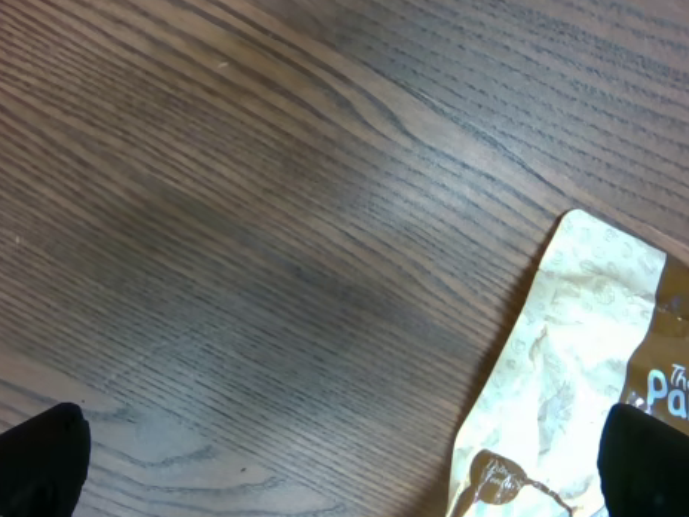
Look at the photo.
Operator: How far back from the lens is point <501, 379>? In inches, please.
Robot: 7.6 inches
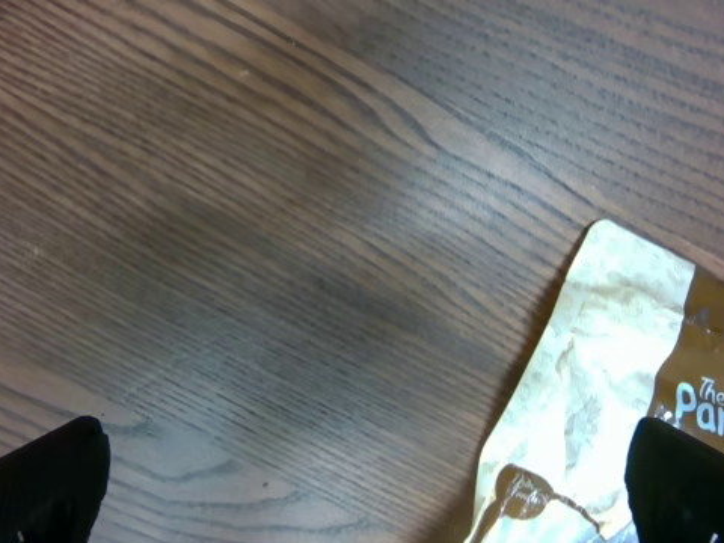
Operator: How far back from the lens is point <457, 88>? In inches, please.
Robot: 6.9 inches
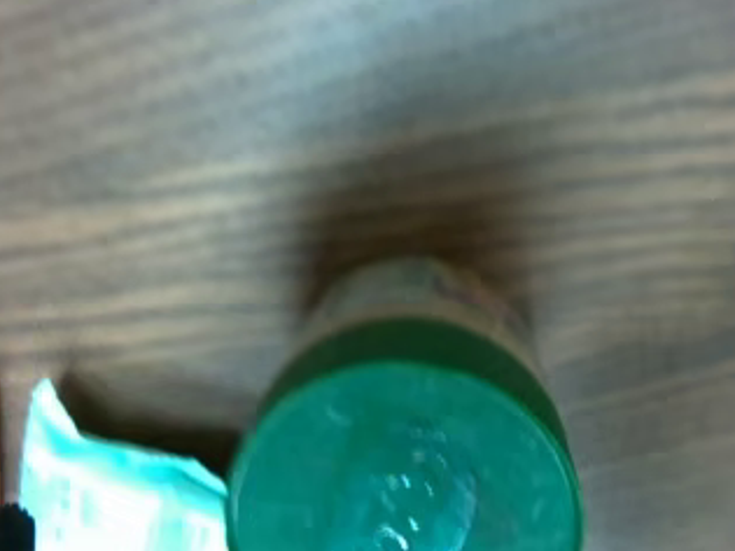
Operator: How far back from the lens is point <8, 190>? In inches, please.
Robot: 8.5 inches
